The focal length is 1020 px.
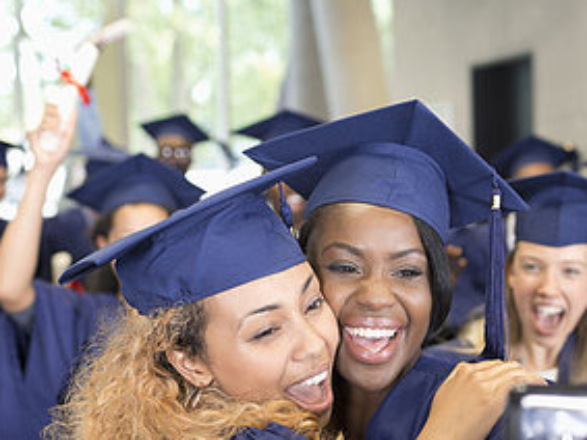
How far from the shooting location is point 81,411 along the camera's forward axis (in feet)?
5.57

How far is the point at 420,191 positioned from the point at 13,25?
12.9m

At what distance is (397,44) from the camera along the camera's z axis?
424 inches

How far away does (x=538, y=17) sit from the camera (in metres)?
7.63

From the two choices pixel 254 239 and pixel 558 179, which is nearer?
pixel 254 239

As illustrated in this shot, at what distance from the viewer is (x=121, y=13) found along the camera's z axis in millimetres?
14267

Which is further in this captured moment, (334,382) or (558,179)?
(558,179)

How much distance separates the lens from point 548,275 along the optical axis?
2807 millimetres

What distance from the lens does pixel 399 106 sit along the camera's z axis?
1.67 metres

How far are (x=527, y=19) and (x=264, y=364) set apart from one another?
22.2 ft

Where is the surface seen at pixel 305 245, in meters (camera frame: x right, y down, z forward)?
(0.02, 0.05, 1.78)

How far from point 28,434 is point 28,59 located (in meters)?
11.2

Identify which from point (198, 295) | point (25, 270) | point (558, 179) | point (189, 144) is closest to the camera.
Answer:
point (198, 295)

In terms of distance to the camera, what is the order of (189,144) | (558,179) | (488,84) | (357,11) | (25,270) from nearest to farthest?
(558,179)
(25,270)
(189,144)
(488,84)
(357,11)

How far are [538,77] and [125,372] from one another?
21.4ft

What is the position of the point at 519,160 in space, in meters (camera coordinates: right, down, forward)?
(1.19, -0.31, 5.30)

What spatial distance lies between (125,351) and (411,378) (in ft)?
1.49

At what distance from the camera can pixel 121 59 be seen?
14.2 metres

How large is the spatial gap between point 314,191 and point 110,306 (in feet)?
5.91

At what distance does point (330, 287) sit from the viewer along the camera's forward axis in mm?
1714

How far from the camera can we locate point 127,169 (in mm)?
4071

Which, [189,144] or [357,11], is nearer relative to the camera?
[189,144]

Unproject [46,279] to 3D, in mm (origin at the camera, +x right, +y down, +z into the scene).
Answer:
(-1249, 307, 5328)
